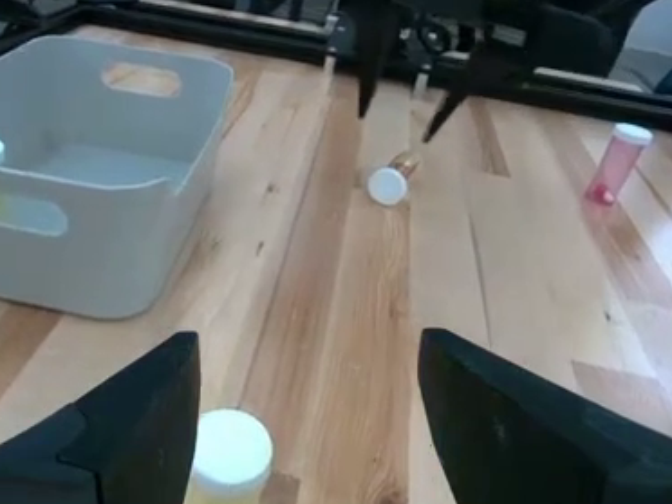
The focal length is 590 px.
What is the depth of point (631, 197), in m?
0.515
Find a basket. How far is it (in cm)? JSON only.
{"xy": [51, 230], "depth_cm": 27.7}
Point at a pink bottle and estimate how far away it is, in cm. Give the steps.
Position in the image: (629, 134)
Endpoints: (602, 202), (636, 126)
Apparent size = √((636 − 602)² + (202 − 126)²) = 83 px
Actual size ≈ 6.6 cm
Depth = focal length × actual size / apparent size = 590 × 6.6 / 83 = 46.9 cm
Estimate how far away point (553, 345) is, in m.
0.335
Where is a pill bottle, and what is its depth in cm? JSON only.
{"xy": [232, 447], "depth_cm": 18.2}
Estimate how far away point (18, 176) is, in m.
0.251
